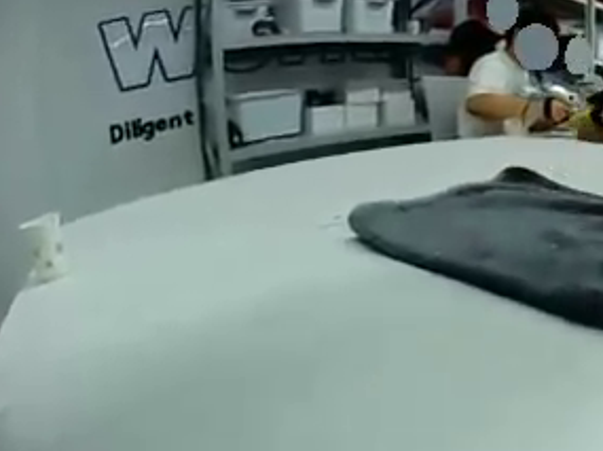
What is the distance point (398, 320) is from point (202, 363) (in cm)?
15.5

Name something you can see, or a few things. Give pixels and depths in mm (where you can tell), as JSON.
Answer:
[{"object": "small white cup", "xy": [37, 238]}, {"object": "white table", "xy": [303, 424], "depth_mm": 237}, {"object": "grey towel", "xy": [525, 240], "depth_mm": 424}]

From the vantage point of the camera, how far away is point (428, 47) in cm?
322.0

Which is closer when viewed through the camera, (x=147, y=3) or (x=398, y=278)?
(x=398, y=278)

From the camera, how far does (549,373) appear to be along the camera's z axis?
233mm

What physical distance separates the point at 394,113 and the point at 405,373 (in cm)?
279.3

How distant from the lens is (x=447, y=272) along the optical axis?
15.45 inches

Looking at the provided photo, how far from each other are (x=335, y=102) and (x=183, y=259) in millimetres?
2653

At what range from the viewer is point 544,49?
164.3 cm

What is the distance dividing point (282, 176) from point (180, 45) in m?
1.969

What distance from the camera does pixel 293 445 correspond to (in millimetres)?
221

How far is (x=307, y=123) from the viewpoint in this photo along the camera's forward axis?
2.691 m

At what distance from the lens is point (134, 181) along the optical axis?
2.644 m

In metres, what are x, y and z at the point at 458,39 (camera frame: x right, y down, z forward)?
(0.810, -1.100, 2.322)

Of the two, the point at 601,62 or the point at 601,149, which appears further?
the point at 601,62

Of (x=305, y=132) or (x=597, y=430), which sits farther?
(x=305, y=132)

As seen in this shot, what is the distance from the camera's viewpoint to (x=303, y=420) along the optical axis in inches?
9.46

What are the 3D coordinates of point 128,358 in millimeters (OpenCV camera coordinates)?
(-152, 100, 346)
